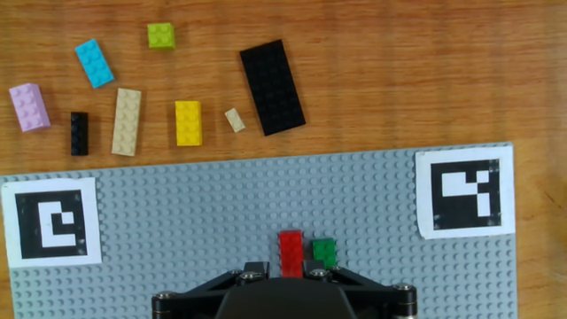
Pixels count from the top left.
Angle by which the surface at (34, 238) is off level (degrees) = 0
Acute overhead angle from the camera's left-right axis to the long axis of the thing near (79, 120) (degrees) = 87
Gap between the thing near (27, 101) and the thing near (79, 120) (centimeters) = 1.7
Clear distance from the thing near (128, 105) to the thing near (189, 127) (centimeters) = 2.7
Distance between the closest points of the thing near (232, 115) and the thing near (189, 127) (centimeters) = 1.9
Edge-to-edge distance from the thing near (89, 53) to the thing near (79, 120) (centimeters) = 1.9
